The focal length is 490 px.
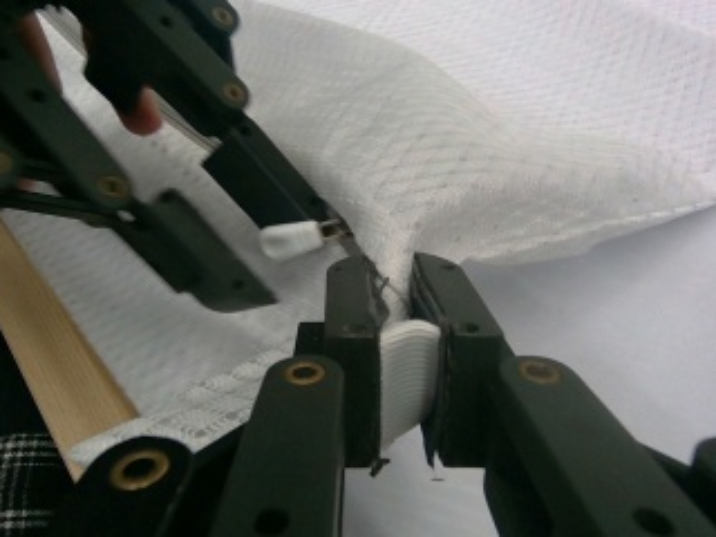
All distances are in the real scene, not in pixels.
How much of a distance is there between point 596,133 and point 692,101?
0.143 ft

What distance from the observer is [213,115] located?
0.445 feet

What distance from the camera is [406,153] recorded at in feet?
0.413

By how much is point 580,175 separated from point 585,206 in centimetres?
1.1

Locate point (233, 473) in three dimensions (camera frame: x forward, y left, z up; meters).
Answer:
(0.052, 0.014, -0.022)

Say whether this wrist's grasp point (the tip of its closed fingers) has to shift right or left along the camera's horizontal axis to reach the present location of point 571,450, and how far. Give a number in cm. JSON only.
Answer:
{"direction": "right", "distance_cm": 1.8}

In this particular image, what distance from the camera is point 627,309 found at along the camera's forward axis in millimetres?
161

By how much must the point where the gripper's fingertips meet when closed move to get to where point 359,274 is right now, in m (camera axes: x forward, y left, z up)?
(-0.018, 0.006, 0.005)

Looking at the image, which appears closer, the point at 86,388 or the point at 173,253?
the point at 173,253

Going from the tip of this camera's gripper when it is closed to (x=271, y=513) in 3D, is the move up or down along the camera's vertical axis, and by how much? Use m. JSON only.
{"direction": "down", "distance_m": 0.018}

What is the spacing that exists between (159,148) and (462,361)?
0.179 meters

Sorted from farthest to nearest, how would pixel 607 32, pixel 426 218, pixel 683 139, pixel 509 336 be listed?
pixel 607 32 > pixel 683 139 > pixel 509 336 > pixel 426 218

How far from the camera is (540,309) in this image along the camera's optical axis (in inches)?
6.44

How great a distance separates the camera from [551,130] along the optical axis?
0.200m

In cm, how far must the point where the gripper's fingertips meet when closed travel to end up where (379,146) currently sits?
4.1

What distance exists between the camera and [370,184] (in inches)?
4.79

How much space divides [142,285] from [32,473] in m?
0.110

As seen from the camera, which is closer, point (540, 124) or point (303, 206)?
point (303, 206)

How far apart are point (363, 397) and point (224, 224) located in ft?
0.410

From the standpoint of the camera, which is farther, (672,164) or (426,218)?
(672,164)

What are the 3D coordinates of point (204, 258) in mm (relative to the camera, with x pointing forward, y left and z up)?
(124, 39, 3)

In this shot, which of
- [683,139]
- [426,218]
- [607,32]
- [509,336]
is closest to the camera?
[426,218]

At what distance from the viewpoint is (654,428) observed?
0.467ft

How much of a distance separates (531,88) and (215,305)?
16.6cm

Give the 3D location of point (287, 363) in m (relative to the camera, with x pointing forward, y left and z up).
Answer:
(0.072, 0.010, -0.014)

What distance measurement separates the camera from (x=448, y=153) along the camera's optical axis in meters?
0.127

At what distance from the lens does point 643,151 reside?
0.171 m
